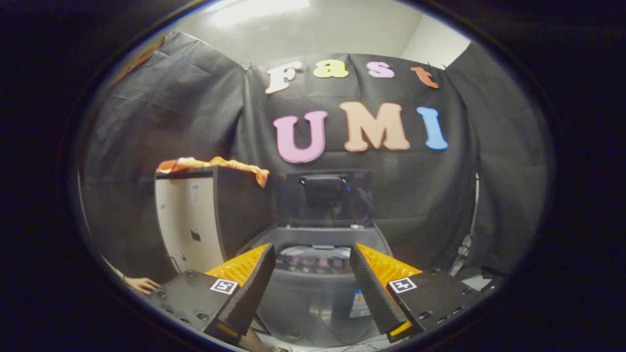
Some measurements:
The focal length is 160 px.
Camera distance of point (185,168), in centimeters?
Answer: 30.9
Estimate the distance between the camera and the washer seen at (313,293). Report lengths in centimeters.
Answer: 25.2
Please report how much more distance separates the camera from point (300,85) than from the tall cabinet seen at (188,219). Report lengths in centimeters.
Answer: 47.4
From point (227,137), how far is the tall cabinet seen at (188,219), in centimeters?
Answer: 61.7
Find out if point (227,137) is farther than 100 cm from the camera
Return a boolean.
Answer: false
